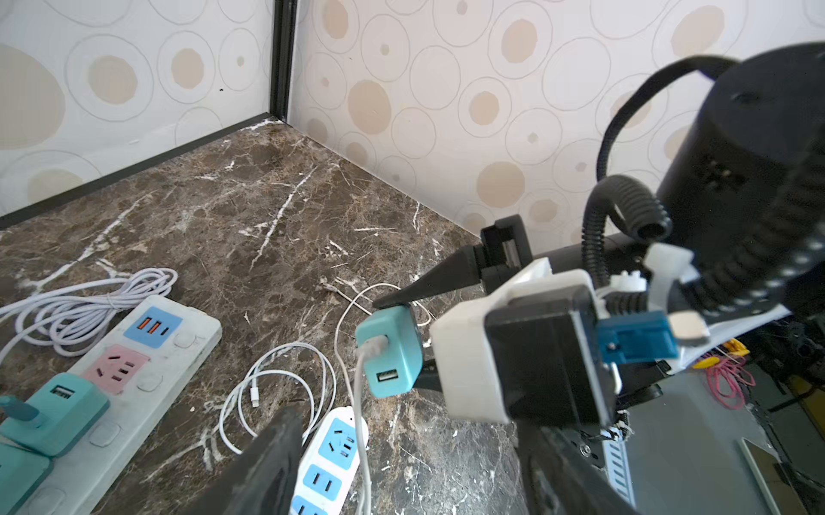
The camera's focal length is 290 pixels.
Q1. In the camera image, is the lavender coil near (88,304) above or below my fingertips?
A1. The lavender coil near (88,304) appears above the fingertips in the camera image.

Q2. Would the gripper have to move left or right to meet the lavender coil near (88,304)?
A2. My answer: left.

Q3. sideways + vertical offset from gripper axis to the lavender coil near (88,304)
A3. The gripper should go 33 cm to the left and 8 cm down.

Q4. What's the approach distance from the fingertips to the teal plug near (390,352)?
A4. Something like 6 cm.

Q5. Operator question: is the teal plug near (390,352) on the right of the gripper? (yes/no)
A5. No

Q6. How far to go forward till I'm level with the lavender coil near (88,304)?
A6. Estimated 18 cm.

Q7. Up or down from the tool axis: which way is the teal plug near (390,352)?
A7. In the gripper frame, the vertical direction toward the teal plug near (390,352) is down.

